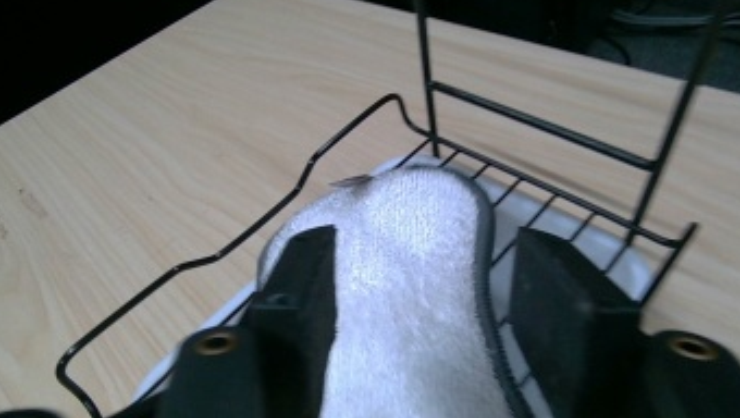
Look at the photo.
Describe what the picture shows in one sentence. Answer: A fuzzy white item with dark grey edging sits between two black gripper jaws, above a black wire rack with a white tray under it on a light wood-grain table.
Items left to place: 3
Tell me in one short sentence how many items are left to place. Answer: There are 3 items left to place.
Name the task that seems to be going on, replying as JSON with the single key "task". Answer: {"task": "handling a fuzzy white item at a black wire rack"}
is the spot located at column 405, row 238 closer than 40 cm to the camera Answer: yep
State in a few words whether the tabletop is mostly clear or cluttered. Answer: Mostly clear
